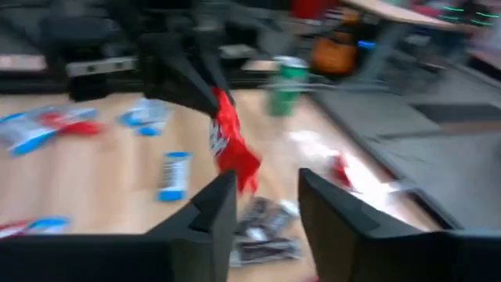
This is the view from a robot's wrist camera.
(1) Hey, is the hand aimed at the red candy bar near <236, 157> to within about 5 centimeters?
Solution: yes
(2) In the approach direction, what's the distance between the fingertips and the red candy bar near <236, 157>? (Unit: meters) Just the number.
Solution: 0.054
